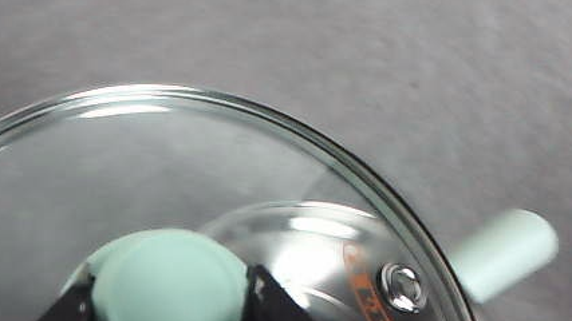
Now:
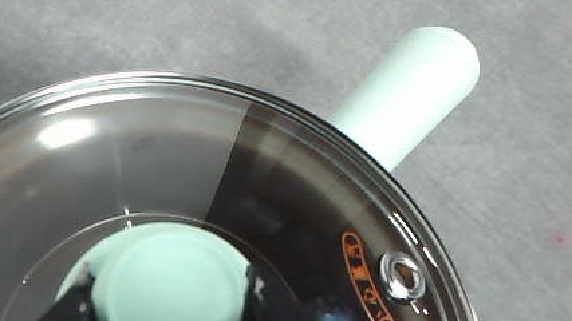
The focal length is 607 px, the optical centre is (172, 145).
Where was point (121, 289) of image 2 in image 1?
moved
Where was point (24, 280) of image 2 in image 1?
hidden
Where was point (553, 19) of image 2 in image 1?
out of view
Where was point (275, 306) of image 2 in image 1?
on the gripper
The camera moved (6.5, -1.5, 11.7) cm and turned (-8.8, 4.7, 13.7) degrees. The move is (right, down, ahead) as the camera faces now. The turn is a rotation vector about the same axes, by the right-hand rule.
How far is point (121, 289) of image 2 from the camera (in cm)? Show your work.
Same point in image 1: it moved, so can't triangulate
Estimated depth ≈ 10.9 cm
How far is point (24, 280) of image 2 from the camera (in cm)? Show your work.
Same point in image 1: hidden, so can't triangulate
Estimated depth ≈ 17.3 cm
